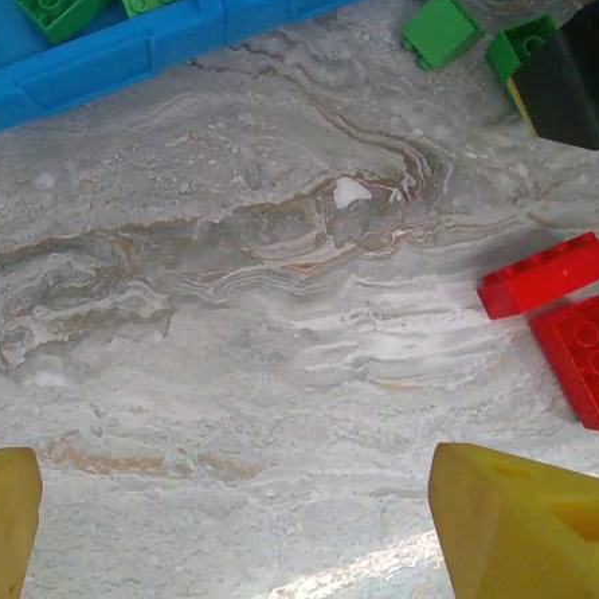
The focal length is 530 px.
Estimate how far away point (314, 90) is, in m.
0.321
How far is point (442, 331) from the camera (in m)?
0.295
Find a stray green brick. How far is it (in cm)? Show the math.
Location: (443, 31)
Edge pixels: (419, 11), (459, 55)
Size in pixels = sqrt((459 - 419)**2 + (55 - 11)**2) = 59 px
True size ~ 3.5 cm
Distance = focal length * true size / size in pixels = 530 * 3.5 / 59 = 31.4 cm
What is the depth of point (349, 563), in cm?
27.4
